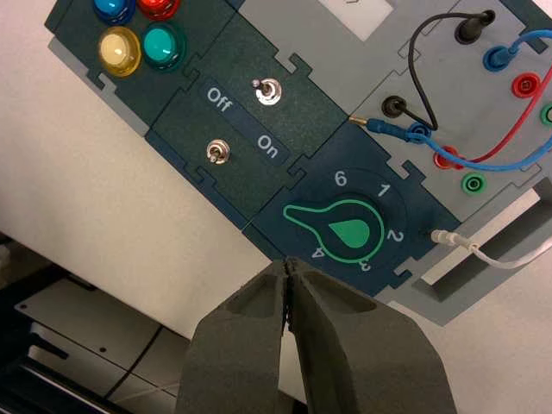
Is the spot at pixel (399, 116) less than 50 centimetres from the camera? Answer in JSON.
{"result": true}
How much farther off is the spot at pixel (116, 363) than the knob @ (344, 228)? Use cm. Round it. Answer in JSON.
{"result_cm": 31}
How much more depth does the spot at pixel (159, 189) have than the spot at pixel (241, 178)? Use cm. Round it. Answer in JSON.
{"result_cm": 11}
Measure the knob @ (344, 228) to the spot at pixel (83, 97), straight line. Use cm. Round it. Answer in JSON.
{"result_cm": 30}
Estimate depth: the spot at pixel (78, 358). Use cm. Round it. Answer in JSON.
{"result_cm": 54}
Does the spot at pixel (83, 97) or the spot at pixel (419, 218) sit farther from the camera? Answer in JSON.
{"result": "spot at pixel (83, 97)"}
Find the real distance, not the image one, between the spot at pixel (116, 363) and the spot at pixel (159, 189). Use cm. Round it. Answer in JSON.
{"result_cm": 33}
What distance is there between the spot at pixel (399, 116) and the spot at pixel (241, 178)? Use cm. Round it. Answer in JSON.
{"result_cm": 11}
